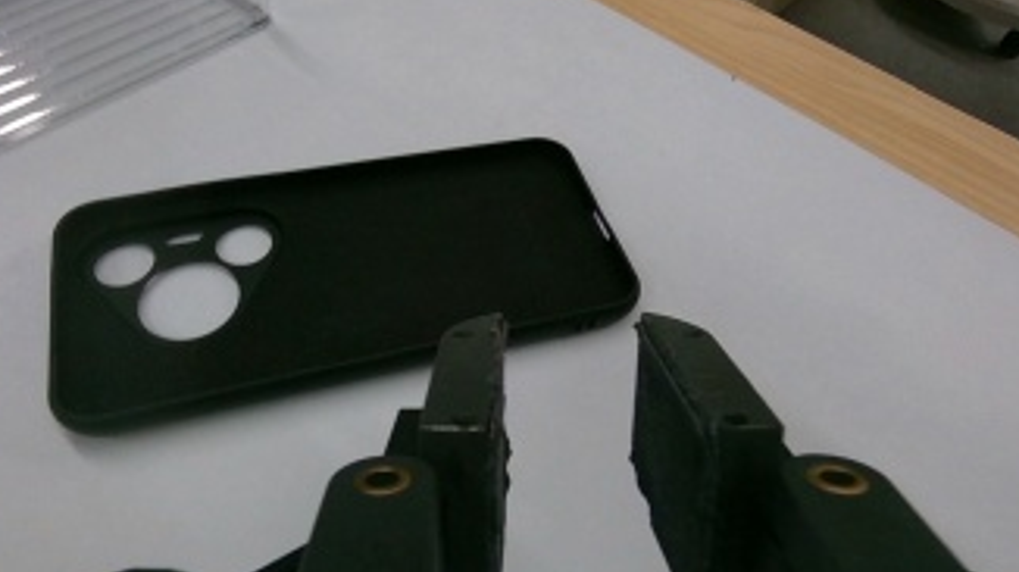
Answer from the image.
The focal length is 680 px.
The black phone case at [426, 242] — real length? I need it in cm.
roughly 17.1 cm
